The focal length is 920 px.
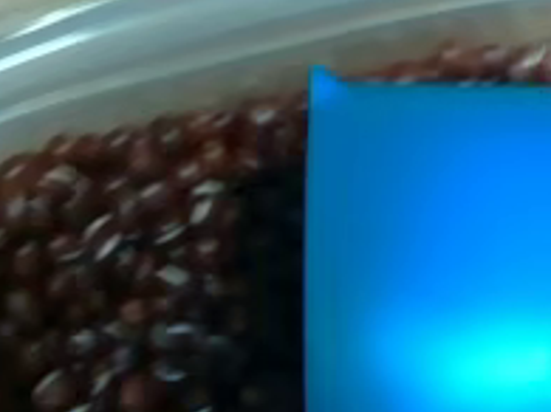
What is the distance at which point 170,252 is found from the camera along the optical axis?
14.7 cm

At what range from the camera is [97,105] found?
19.8cm

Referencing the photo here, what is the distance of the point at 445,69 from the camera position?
0.175 meters

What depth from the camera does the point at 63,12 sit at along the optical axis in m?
0.200

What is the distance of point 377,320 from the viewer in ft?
0.343

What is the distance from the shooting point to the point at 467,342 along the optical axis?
4.07 inches

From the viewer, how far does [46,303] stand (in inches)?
5.66

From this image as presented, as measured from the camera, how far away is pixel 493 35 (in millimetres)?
177

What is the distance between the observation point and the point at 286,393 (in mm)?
145
